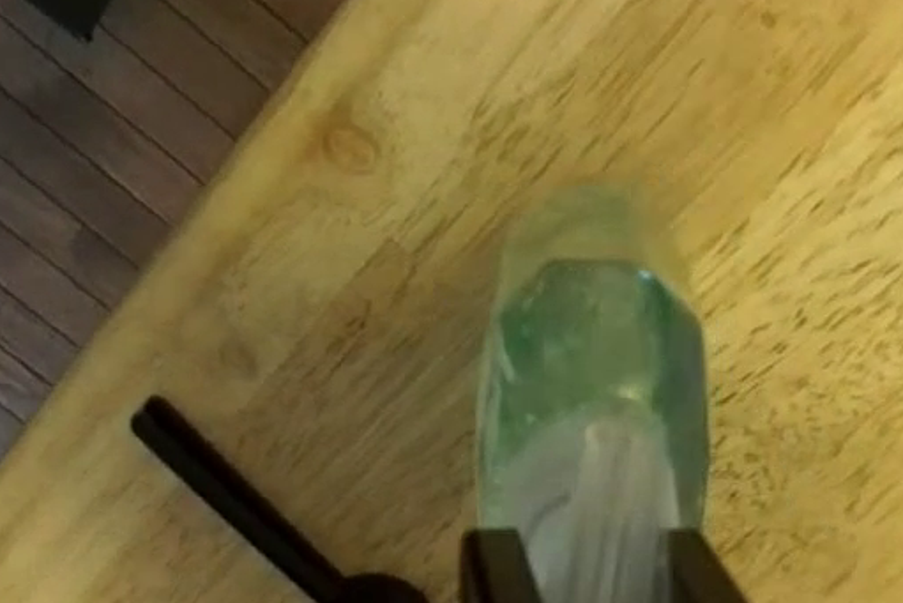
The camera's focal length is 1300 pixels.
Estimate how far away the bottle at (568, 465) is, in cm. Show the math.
Real size ≈ 3.4 cm
Edge pixels: (479, 465), (705, 465)
Size in the image = 705 - 479 = 226 px
Distance = focal length · real size / size in the image = 1300 · 3.4 / 226 = 19.6 cm
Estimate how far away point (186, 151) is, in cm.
126.8
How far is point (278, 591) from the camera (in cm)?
39.1
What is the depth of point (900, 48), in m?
0.30
